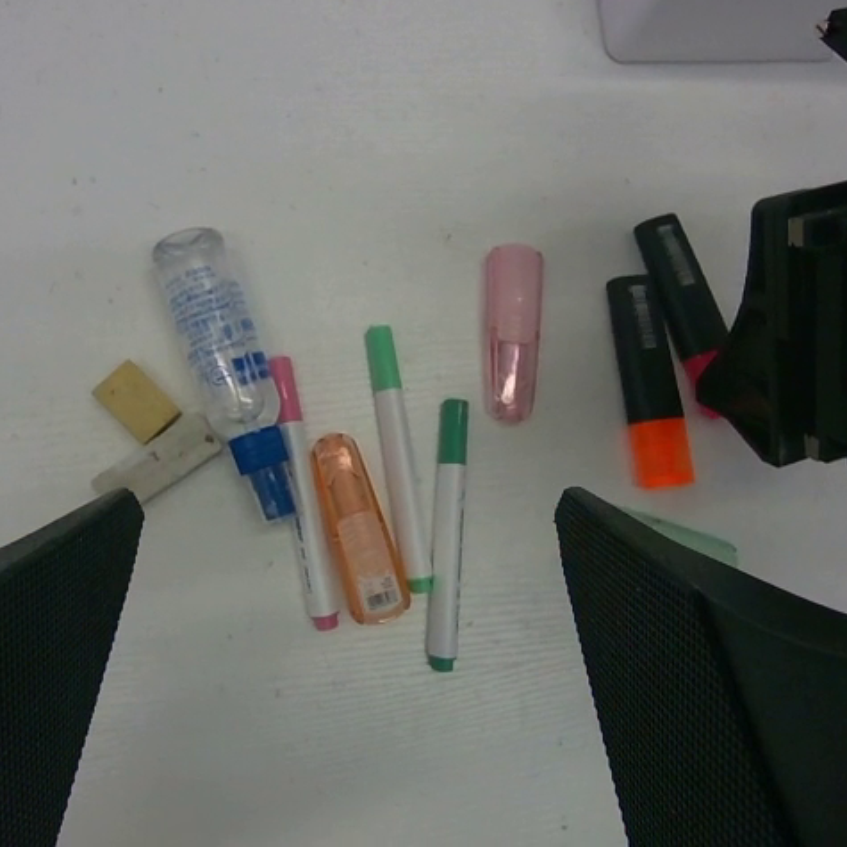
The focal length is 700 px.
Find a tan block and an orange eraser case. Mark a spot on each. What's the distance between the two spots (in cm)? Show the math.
Tan block: at (136, 402), depth ≈ 29.7 cm
Orange eraser case: at (361, 526), depth ≈ 30.4 cm
Gap in the image plane ≈ 11.0 cm
Depth gap = 30.4 - 29.7 = 0.7 cm
Total distance = √(gap in the image plane² + depth gap²) = √(11.0² + 0.7²) = 11.0 cm
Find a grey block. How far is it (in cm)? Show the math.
Pixel: (159, 466)
Edge pixels: (144, 448), (171, 486)
Apparent span = √((171 - 144)² + (486 - 448)²) = 47 px
Actual span ≈ 2.0 cm
Depth = focal length × actual span / apparent span = 700 × 2.0 / 47 = 29.8 cm
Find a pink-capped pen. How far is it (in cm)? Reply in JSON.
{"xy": [300, 509], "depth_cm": 30.4}
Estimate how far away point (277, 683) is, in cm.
30.2
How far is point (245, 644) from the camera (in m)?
0.303
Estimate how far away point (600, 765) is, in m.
0.318
